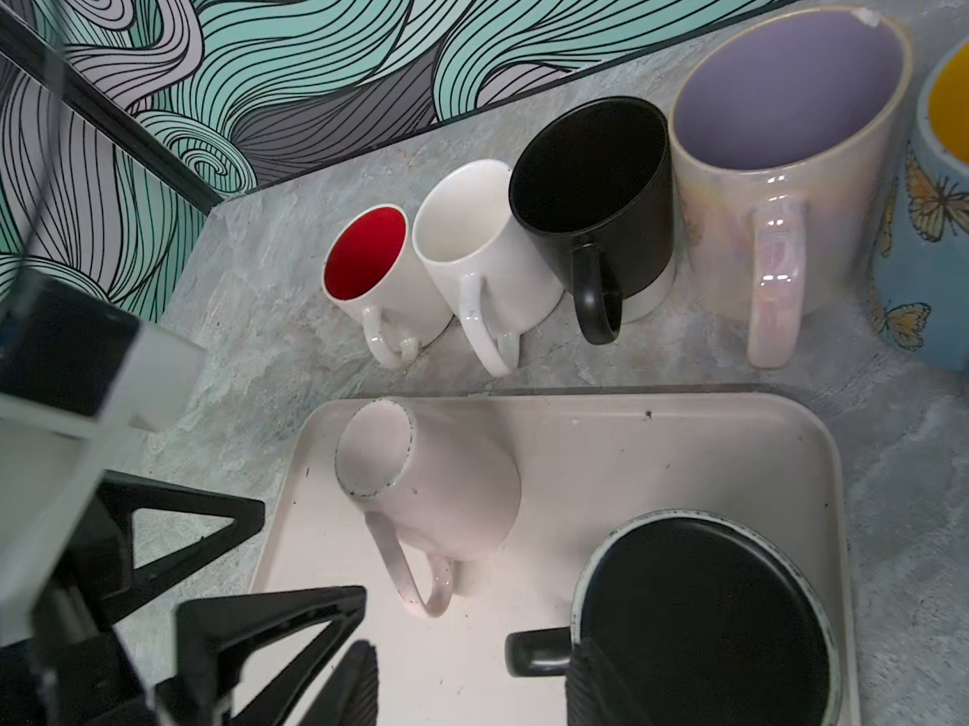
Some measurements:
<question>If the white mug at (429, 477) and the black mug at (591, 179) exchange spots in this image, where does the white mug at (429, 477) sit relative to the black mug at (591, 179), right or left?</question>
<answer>right</answer>
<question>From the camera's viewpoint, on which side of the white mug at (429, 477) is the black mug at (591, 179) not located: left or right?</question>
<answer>left</answer>
